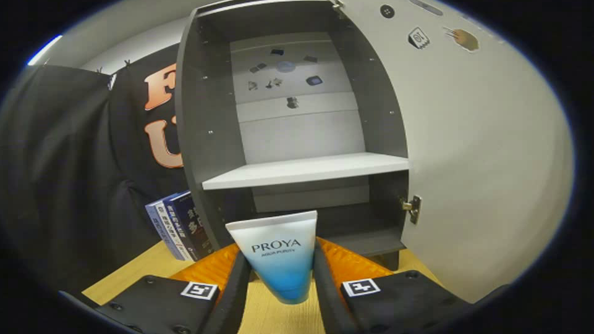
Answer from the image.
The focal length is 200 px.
Query: I want the depth gap: how far behind the grey cabinet at (201, 128) is the spot at (342, 37)?
[1] 4.8 inches
[2] 2.4 inches
[3] 6.8 inches
[4] 3.4 inches
Result: 1
Query: Compute the depth of the white-and-blue tube at (279, 254) in camera coordinates.
[1] 2.9 inches
[2] 6.8 inches
[3] 4.5 inches
[4] 10.4 inches
Result: 3
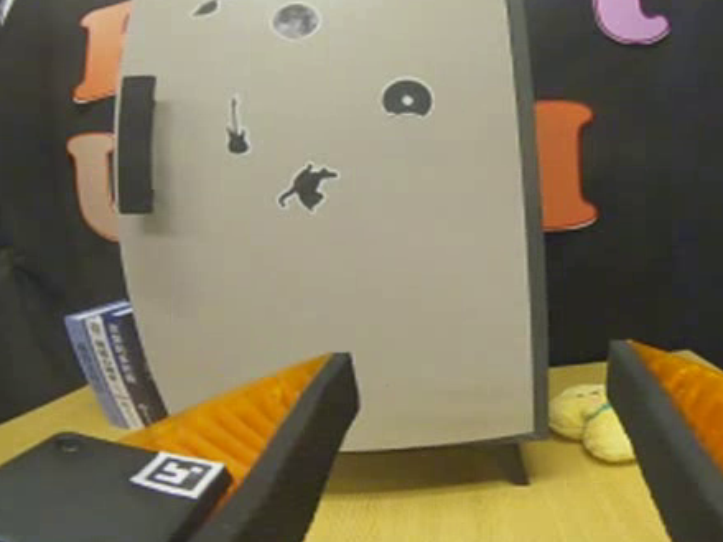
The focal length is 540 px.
Query: I want the depth gap: how far behind the small yellow plush toy at (593, 420) is the box at (116, 366)?
[1] 58.7 inches
[2] 16.1 inches
[3] 30.8 inches
[4] 8.5 inches
Result: 4
Query: Compute the depth of the spot at (51, 168) in camera coordinates.
[1] 91.9 inches
[2] 162.4 inches
[3] 287.0 inches
[4] 52.0 inches
Result: 4
